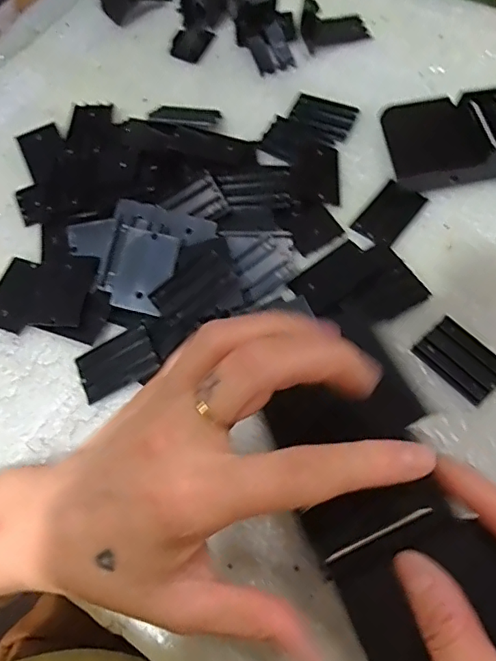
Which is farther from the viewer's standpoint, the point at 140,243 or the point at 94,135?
the point at 94,135

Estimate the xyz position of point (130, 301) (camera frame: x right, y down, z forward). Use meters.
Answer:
(-0.081, -0.019, 0.362)

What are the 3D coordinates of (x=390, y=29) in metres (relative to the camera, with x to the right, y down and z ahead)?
(0.126, -0.266, 0.476)

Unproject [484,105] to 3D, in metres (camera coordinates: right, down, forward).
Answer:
(0.174, -0.166, 0.396)

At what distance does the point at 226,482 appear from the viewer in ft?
0.556

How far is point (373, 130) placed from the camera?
0.427m

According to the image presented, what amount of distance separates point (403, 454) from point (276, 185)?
277mm

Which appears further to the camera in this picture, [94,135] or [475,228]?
[94,135]

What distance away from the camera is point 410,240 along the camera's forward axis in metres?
0.382

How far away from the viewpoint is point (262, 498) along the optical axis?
0.165 m

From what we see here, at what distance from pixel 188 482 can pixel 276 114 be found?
1.143ft

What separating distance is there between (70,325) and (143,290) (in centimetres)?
5.5

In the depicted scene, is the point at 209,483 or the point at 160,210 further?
the point at 160,210

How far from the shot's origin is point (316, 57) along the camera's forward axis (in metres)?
0.467

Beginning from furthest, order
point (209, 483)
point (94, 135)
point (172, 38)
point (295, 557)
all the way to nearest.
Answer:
1. point (172, 38)
2. point (94, 135)
3. point (295, 557)
4. point (209, 483)

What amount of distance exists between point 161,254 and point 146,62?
0.721ft

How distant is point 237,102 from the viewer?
45.1 centimetres

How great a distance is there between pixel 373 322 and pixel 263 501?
21.1 centimetres

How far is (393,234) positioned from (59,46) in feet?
1.180

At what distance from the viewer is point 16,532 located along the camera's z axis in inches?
7.80

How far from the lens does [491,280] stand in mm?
364

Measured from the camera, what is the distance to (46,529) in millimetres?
192

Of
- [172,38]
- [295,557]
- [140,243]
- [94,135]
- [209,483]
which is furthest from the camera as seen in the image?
[172,38]
